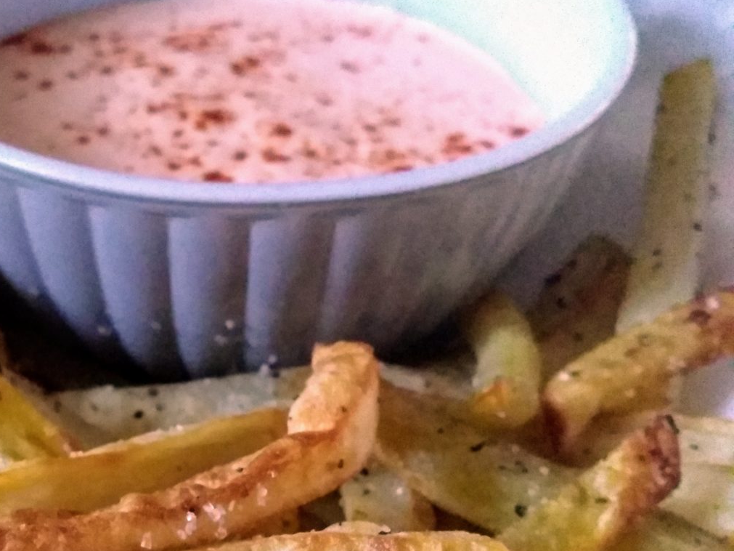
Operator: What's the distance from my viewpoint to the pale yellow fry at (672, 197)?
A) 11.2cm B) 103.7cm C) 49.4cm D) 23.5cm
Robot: D
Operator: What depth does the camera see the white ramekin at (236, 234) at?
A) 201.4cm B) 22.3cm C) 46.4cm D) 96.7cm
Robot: B
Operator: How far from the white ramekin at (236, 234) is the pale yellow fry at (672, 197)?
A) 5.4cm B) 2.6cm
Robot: A
